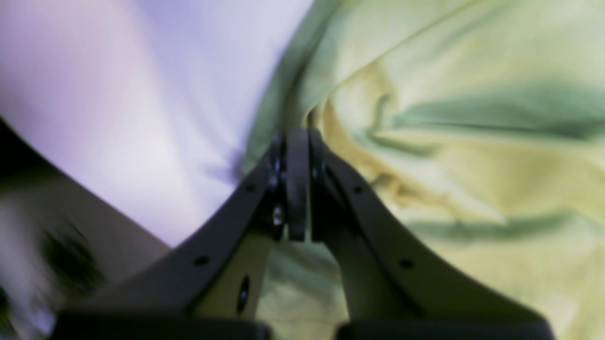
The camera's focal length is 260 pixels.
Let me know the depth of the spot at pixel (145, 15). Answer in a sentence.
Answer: I'd say 19.6 cm.
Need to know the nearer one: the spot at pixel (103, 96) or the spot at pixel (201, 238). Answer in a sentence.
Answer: The spot at pixel (201, 238) is nearer the lens.
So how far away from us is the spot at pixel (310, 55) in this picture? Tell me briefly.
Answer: 16.6 cm, roughly.
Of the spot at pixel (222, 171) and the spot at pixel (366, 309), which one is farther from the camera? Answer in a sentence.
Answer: The spot at pixel (222, 171), it's more distant.
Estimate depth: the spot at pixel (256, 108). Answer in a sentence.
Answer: The depth is 19.4 cm.
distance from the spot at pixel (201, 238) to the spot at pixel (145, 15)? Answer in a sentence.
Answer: It comes to 21.2 cm.
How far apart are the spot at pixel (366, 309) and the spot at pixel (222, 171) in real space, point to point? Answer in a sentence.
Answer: It comes to 17.8 cm.
